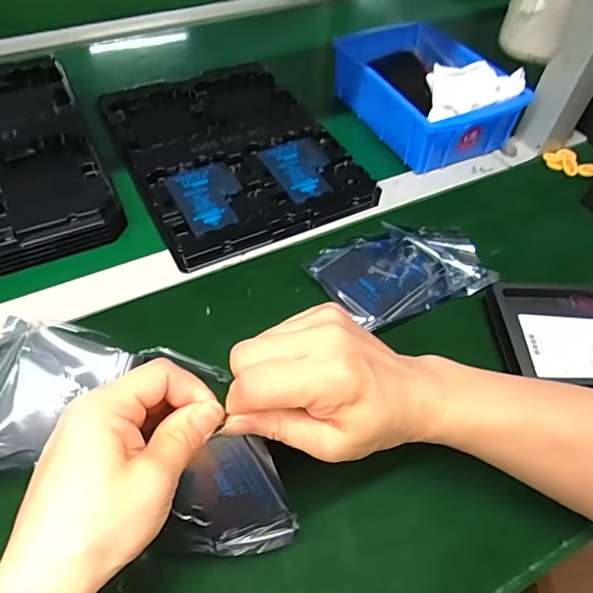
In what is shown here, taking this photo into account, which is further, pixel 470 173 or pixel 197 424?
pixel 470 173

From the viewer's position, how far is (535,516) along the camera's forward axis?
0.302m

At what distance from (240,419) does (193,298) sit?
0.585 feet

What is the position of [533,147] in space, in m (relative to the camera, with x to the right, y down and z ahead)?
(0.271, -0.170, 0.551)

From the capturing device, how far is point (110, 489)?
199 millimetres

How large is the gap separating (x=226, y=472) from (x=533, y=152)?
0.496m

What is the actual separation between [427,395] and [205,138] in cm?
38.1

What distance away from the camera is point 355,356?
9.14 inches

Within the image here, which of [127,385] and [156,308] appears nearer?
[127,385]

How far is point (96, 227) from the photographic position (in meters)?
0.425

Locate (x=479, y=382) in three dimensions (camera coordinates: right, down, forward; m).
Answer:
(0.104, 0.049, 0.275)

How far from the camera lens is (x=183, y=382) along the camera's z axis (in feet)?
0.804

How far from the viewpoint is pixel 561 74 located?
49.2 centimetres

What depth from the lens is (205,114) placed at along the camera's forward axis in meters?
0.560

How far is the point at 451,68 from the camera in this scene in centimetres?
56.6

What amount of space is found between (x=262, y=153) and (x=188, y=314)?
219mm

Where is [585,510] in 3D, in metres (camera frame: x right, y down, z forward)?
(0.168, 0.125, 0.281)

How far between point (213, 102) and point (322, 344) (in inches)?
17.54

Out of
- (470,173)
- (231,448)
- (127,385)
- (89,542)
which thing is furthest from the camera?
(470,173)

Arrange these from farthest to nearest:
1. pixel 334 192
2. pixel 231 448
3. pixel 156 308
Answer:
1. pixel 334 192
2. pixel 156 308
3. pixel 231 448

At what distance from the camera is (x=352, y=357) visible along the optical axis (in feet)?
0.755

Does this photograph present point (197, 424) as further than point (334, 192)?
No

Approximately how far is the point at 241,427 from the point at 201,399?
2.5 cm
